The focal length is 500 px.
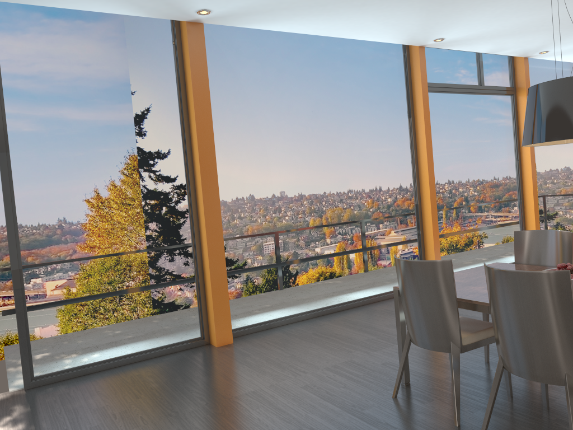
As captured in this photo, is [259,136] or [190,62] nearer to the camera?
[190,62]

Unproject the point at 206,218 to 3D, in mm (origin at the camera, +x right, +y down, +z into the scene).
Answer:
(-777, 72, 4800)

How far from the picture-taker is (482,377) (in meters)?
3.57

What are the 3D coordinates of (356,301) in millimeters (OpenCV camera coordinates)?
(847, 1095, 5983)

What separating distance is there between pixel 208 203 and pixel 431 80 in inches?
147

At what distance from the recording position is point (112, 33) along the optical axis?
14.9 feet

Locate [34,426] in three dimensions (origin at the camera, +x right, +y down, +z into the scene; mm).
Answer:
(-1722, 1480, 3397)

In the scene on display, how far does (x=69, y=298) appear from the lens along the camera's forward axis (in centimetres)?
434

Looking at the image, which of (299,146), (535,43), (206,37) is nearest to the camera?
(206,37)

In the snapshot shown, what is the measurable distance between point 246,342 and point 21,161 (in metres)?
2.62

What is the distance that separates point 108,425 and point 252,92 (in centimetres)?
344

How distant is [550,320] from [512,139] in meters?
5.89

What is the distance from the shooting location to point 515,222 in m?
7.61

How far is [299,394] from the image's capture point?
355cm

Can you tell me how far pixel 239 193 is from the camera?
17.1 ft

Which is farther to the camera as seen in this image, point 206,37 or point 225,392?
point 206,37

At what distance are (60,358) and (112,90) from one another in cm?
242

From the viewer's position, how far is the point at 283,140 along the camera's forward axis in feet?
18.0

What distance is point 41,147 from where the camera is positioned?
4239mm

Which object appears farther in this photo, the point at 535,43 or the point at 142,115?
the point at 535,43

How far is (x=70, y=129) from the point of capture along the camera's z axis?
4.36 metres

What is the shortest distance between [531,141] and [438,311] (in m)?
1.14

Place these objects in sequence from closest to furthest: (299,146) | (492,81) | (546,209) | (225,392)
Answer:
(225,392), (299,146), (492,81), (546,209)
